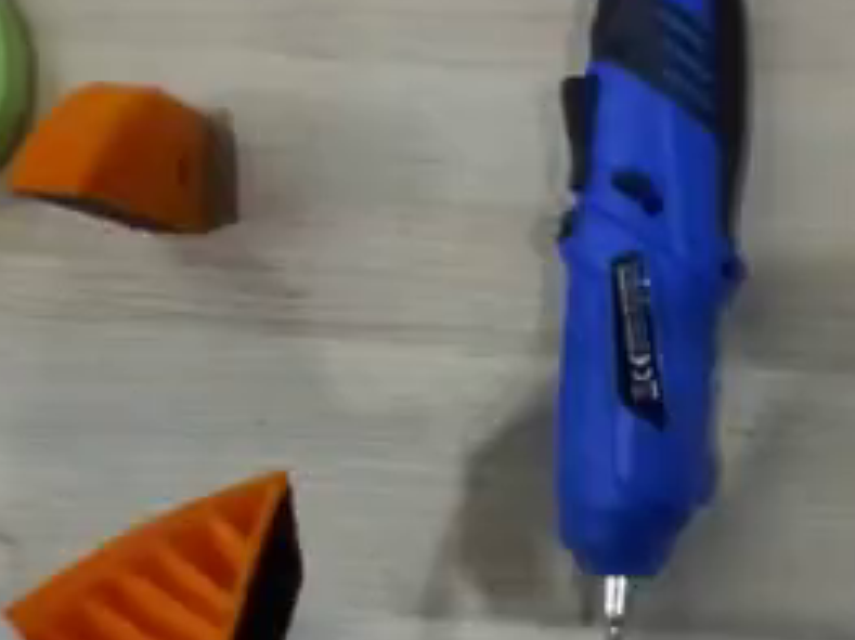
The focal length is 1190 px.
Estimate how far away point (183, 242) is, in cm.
39.2
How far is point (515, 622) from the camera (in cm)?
39.2
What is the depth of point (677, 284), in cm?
34.4
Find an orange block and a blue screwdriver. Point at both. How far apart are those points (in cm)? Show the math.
Orange block: pixel (125, 154), depth ≈ 32.7 cm
Blue screwdriver: pixel (658, 95), depth ≈ 34.3 cm
Difference in the image plane ≈ 14.9 cm
Depth difference = 34.3 - 32.7 = 1.6 cm
Distance = √(difference in the image plane² + depth difference²) = √(14.9² + 1.6²) = 15.0 cm
